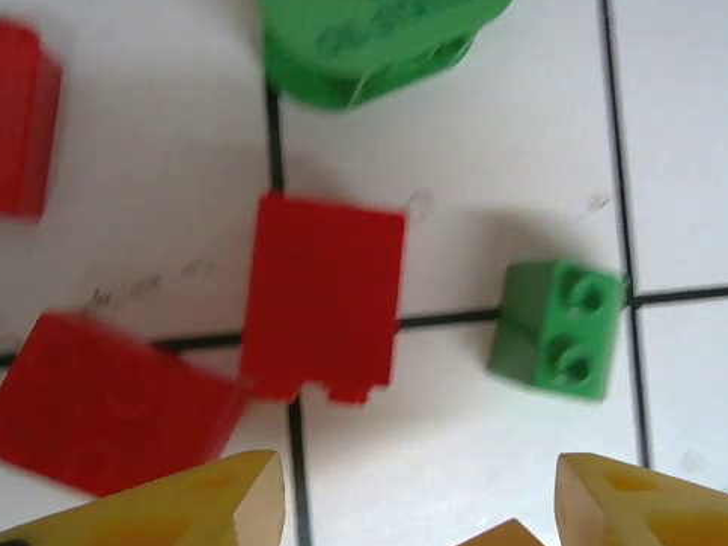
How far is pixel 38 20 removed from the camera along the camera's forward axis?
147 millimetres

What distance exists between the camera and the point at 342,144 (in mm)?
158

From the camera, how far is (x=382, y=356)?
0.13 metres

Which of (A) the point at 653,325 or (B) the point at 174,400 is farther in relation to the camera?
(A) the point at 653,325

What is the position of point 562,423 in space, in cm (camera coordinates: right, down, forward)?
(5.7, 4.3, 16.6)

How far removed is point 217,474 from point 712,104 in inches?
7.02

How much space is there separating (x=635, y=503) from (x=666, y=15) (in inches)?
6.36

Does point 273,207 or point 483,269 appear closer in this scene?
point 273,207

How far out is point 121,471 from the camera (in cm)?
12.9

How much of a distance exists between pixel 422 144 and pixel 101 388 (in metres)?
0.10

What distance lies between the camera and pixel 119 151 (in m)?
0.15

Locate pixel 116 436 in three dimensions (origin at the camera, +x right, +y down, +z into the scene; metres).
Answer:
(-0.052, 0.034, 0.130)

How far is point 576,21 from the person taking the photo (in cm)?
17.0

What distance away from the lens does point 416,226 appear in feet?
0.53

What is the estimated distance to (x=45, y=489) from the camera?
0.14 meters

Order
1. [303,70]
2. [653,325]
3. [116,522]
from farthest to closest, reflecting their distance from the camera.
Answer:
[653,325]
[303,70]
[116,522]

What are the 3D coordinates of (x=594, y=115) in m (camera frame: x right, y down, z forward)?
(0.068, -0.047, 0.171)

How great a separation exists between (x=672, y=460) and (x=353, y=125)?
13.5 cm

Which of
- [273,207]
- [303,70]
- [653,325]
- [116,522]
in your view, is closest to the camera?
[116,522]

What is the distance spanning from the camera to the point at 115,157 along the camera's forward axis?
0.15 metres

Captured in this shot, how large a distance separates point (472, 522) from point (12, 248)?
13.5cm

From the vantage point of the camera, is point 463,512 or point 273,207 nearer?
point 273,207

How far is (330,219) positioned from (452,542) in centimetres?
9.6
